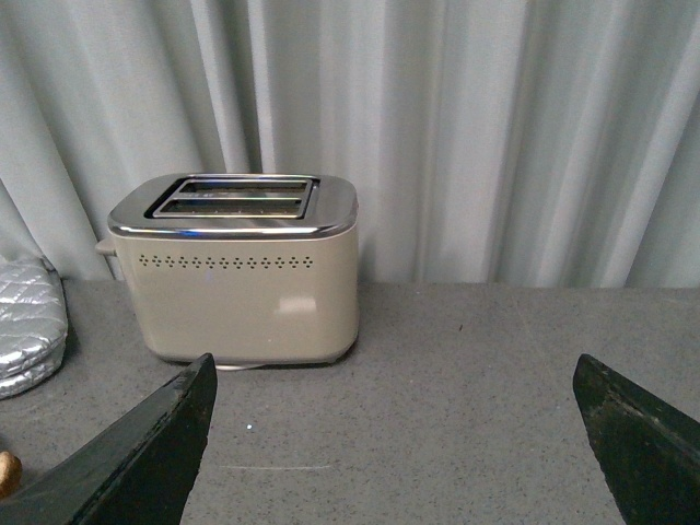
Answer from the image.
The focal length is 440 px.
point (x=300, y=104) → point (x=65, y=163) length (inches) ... 13.2
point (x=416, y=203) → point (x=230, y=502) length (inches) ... 17.3
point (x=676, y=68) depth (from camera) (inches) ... 19.4
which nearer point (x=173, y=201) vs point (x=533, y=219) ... point (x=173, y=201)
